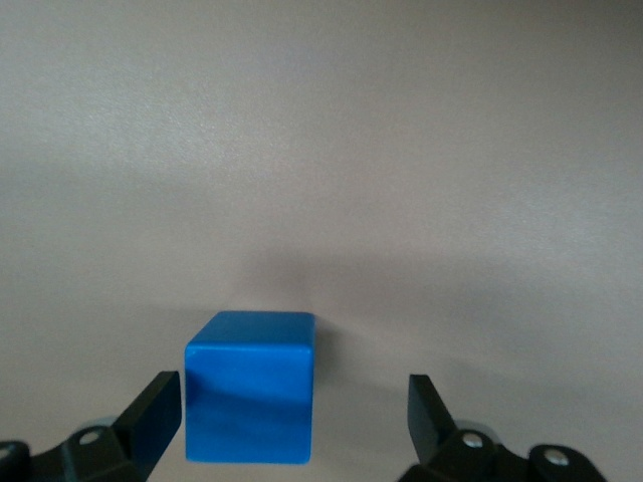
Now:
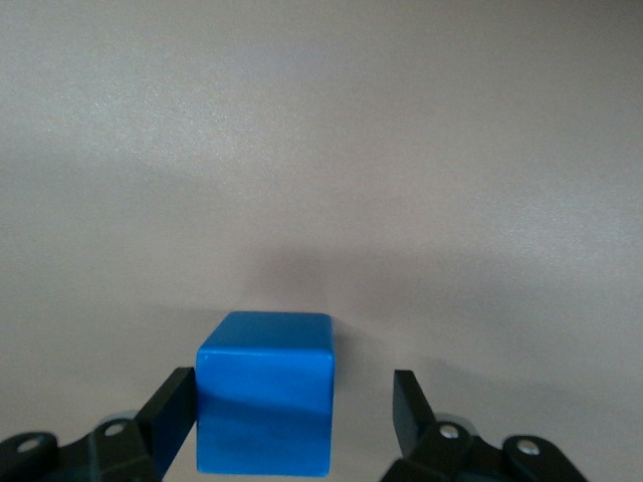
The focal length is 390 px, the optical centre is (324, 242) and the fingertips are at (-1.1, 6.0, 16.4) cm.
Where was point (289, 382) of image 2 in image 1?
[272, 375]
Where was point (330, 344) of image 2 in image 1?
[310, 340]
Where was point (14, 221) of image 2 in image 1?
[13, 227]
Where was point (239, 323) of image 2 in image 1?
[227, 322]
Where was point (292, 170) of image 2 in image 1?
[277, 177]
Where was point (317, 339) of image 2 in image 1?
[299, 336]
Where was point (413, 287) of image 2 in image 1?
[393, 287]
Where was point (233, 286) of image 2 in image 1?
[222, 287]
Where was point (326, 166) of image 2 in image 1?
[308, 172]
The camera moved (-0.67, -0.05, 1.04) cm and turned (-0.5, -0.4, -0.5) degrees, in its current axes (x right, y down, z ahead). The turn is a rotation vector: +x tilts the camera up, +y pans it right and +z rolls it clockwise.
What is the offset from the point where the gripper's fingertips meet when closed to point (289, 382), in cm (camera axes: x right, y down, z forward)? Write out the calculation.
Match in image 1: (272, 375)
Lens distortion: small
Without the rotation = (272, 375) rotated by (0.5, 0.4, 0.5) degrees = (274, 371)
Shift in x = 274 - 289 = -15 px
Pixels from centre = 274 - 324 = -50 px
Depth = (focal length * move right - pixels from centre * move ahead) / shift = (390 * (-0.67) - (-50) * 1.04) / (-15) = (-261.3 - (-52)) / (-15) = -209.3 / (-15) = 14.0 cm
Right of the camera = (x - centre x) * depth / focal length = (289 - 324) * 14.0 / 390 = -1.3 cm
Down from the camera = (y - centre y) * depth / focal length = (382 - 242) * 14.0 / 390 = 5.0 cm
Offset = (right, down, depth) - fingertips = (-1.3, 5.0, 14.0) - (-1.1, 6.0, 16.4) = (-0.2, -1.0, -2.4) cm
Between the fingers? maybe
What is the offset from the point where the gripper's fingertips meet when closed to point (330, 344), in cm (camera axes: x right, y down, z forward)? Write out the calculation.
Match in image 1: (310, 340)
Lens distortion: small
Without the rotation = (310, 340) rotated by (0.5, 0.4, 0.5) degrees = (312, 336)
Shift in x = 312 - 330 = -18 px
Pixels from centre = 312 - 324 = -12 px
Depth = (focal length * move right - pixels from centre * move ahead) / shift = (390 * (-0.67) - (-12) * 1.04) / (-18) = (-261.3 - (-12.48)) / (-18) = -248.82 / (-18) = 13.8 cm
Right of the camera = (x - centre x) * depth / focal length = (330 - 324) * 13.8 / 390 = 0.2 cm
Down from the camera = (y - centre y) * depth / focal length = (344 - 242) * 13.8 / 390 = 3.6 cm
Offset = (right, down, depth) - fingertips = (0.2, 3.6, 13.8) - (-1.1, 6.0, 16.4) = (1.3, -2.4, -2.6) cm
Between the fingers? no
